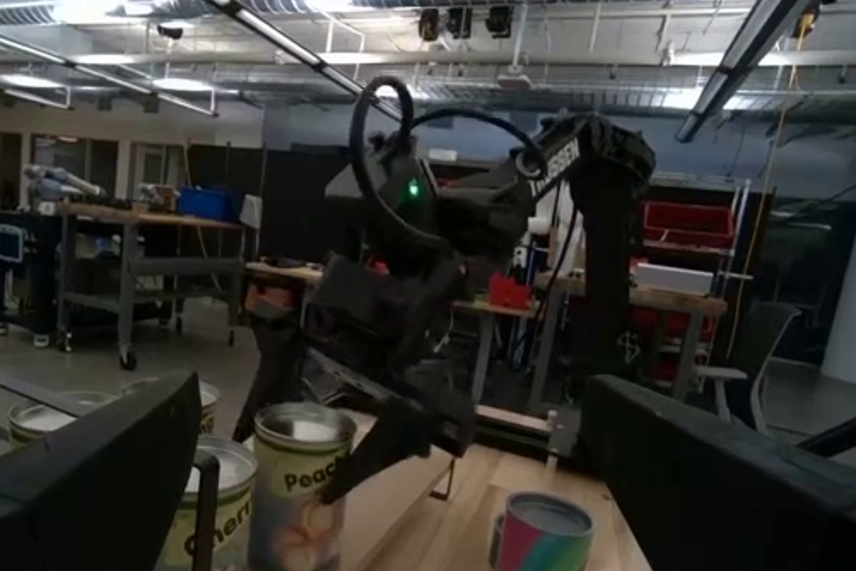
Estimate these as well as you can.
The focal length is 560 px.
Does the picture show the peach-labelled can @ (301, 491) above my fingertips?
No.
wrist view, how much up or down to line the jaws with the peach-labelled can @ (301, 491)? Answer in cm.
16.7 cm down.
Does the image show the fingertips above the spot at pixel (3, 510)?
Yes.
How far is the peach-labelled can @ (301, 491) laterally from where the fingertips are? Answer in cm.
4.4 cm to the left.
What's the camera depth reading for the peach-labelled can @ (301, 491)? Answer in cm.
Approximately 34.1 cm.
